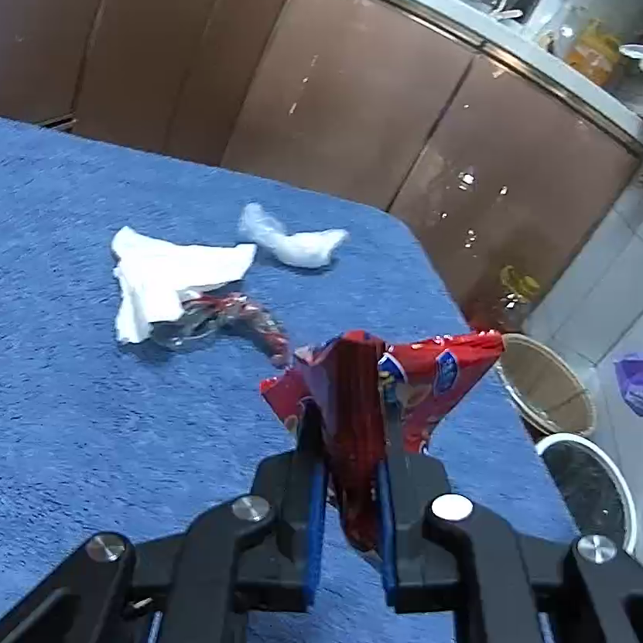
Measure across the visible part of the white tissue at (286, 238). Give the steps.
Physical size ≈ 9.2 cm
Edge pixels: (239, 224), (333, 252)
Apparent size = √((333 − 239)² + (252 − 224)²) = 98 px
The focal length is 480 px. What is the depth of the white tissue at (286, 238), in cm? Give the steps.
Distance = focal length × physical size ÷ apparent size = 480 × 9.2 ÷ 98 = 45.1 cm
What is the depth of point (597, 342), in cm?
97.5
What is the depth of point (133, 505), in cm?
21.6
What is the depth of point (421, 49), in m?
0.952
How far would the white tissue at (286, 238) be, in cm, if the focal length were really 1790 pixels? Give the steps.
Distance = focal length × physical size ÷ apparent size = 1790 × 9.2 ÷ 98 = 168.0 cm
